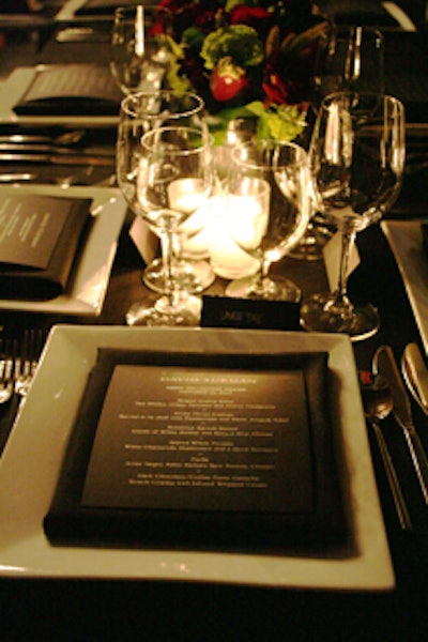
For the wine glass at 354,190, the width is seven centimetres.
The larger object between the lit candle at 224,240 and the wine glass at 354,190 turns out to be the wine glass.
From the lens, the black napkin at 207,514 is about sixty-seven centimetres away.
